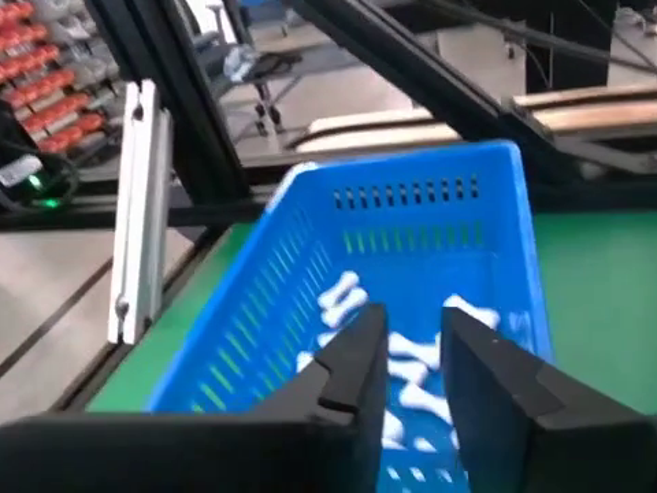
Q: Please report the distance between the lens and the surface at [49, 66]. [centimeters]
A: ~262.2 cm.
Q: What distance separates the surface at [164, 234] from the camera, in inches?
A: ~11.2 in.
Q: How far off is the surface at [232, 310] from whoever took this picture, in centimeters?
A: ~17.7 cm.
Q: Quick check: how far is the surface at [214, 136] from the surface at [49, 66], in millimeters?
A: ~2899 mm.
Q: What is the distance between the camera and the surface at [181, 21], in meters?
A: ~0.267 m.
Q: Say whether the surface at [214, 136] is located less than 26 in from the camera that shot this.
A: Yes.
